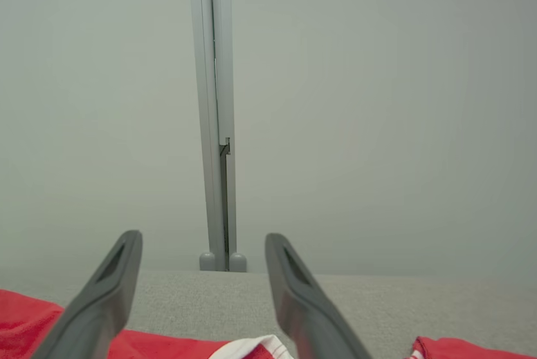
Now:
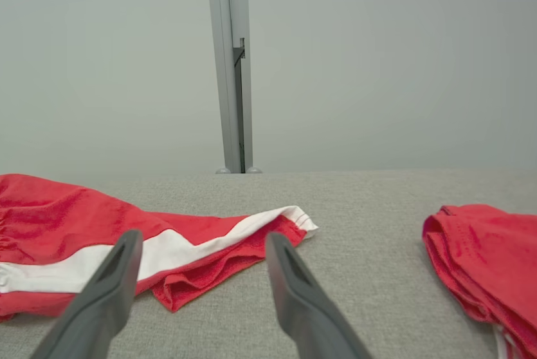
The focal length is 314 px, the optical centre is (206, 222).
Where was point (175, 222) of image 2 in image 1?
[150, 346]
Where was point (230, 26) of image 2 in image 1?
[217, 125]
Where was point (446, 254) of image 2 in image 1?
out of view
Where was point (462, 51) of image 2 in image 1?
[429, 159]
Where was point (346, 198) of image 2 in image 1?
hidden
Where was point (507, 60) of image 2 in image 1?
[471, 167]
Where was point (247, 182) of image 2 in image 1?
[227, 288]
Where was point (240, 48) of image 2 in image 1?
[225, 145]
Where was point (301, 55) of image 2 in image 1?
[282, 155]
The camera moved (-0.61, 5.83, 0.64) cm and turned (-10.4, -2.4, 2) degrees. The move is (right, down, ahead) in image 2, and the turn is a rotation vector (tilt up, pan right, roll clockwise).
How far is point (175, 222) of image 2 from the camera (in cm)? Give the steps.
In image 1: (150, 346)
Lens distortion: small
Corrected for the turn = (150, 346) rotated by (10.4, 2.4, -2) degrees = (169, 285)
Disparity in y = 285 - 222 = 63 px
Pixels from centre = 285 - 222 = 63 px
Depth = (focal length * move down - pixels from centre * move ahead) / disparity = (314 * 5.83 - 63 * 0.64) / 63 = (1830.62 - 40.32) / 63 = 1790.3 / 63 = 28.4 cm
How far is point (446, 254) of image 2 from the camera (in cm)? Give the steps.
In image 1: out of view, so can't triangulate
Estimated depth: about 21.2 cm
